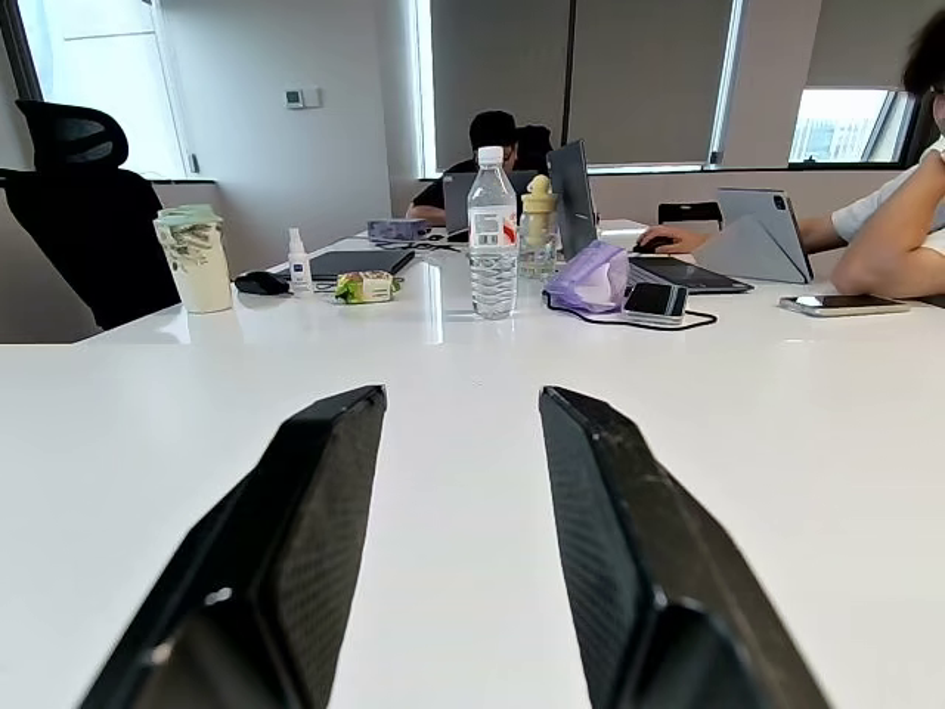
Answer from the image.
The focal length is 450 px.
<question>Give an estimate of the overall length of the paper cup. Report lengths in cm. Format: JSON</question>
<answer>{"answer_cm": 15.5}</answer>
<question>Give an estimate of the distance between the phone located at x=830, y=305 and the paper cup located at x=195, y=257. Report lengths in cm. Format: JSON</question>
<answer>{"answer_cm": 87.3}</answer>
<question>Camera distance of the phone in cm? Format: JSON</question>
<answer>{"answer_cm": 60.6}</answer>
